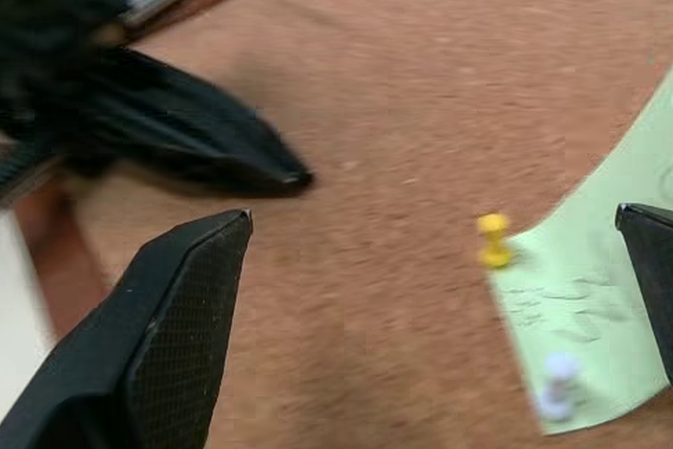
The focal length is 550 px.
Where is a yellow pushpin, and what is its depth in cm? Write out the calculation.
Pixel: (491, 224)
Opposite edges: (494, 214), (496, 268)
Size in the image = sqrt((496 - 494)^2 + (268 - 214)^2) = 54 px
Physical size: about 1.4 cm
Depth = focal length * physical size / size in the image = 550 * 1.4 / 54 = 14.3 cm
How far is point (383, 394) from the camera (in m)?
0.12
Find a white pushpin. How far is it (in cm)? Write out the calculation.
Pixel: (561, 368)
Opposite edges: (552, 421), (563, 354)
Size in the image = sqrt((563 - 552)^2 + (421 - 354)^2) = 68 px
Physical size: about 1.4 cm
Depth = focal length * physical size / size in the image = 550 * 1.4 / 68 = 11.3 cm
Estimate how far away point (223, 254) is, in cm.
8.7
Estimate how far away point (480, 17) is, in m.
0.23
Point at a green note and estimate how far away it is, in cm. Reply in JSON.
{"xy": [579, 271], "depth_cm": 13.1}
